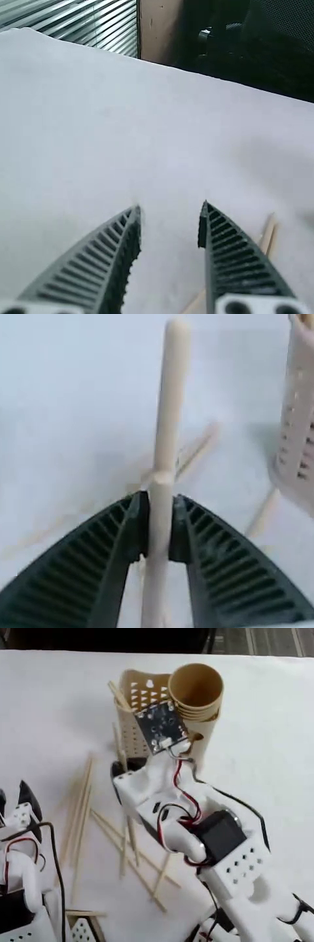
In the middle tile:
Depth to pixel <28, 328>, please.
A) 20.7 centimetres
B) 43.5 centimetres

B) 43.5 centimetres

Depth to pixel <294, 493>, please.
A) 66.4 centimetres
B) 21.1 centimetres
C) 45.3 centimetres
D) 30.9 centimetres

D) 30.9 centimetres

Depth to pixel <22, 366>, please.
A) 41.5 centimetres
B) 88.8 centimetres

A) 41.5 centimetres

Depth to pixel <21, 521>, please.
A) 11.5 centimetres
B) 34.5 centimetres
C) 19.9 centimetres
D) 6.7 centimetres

B) 34.5 centimetres

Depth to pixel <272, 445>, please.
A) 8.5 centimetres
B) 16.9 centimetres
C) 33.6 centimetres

C) 33.6 centimetres

